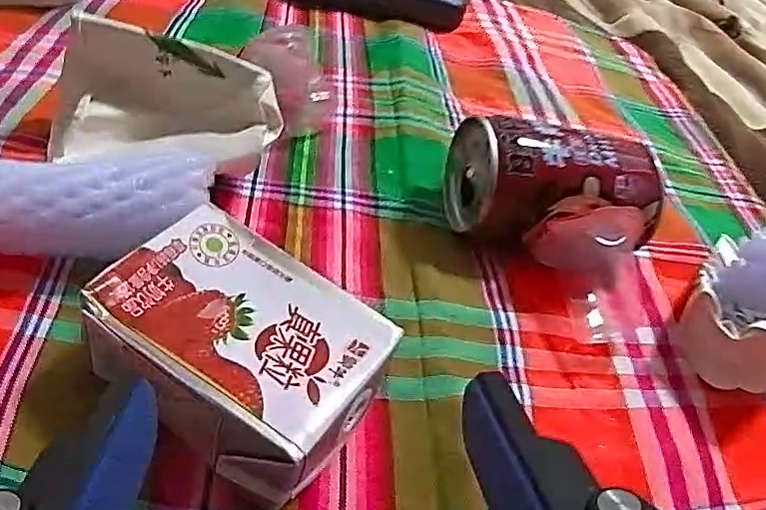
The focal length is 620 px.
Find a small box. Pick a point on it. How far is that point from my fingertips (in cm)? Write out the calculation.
Where the fingertips would meet: at (312, 383), depth ≈ 13.1 cm
Small box: at (262, 359), depth ≈ 14.5 cm
Ahead = object depth − fingertip depth = 14.5 − 13.1 = 1.4 cm
Right of the fingertips ≈ -1.2 cm
Down from the fingertips ≈ -0.2 cm
Straight-line distance = √(ahead² + right² + down²) = √(1.4² + (-1.2)² + (-0.2)²) = 1.9 cm
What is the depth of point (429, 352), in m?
0.199
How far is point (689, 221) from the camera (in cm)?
29.2
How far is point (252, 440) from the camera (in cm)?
13.2
